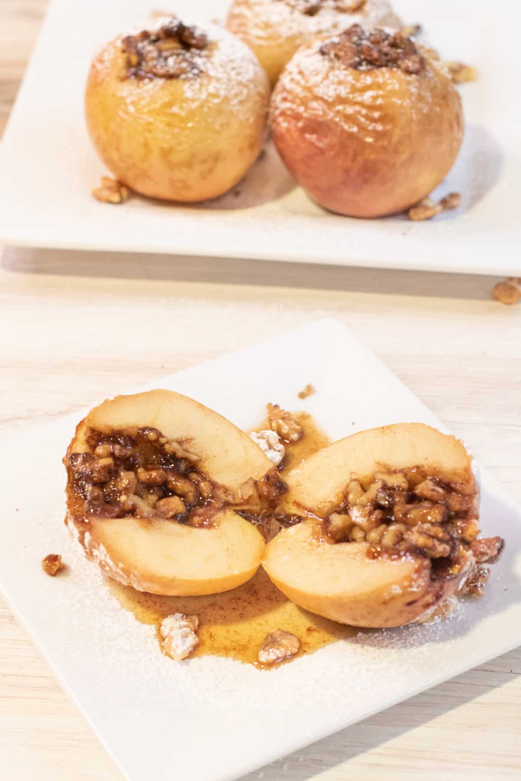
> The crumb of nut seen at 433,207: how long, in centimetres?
About 2.4 centimeters.
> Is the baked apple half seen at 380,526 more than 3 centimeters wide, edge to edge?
Yes.
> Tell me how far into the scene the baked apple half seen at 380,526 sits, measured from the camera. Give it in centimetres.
About 38.3 centimeters.
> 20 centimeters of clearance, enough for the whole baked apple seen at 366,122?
Yes.
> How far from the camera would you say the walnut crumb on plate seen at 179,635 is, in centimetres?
About 38.5 centimeters.
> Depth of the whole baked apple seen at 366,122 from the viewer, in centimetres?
About 52.7 centimeters.
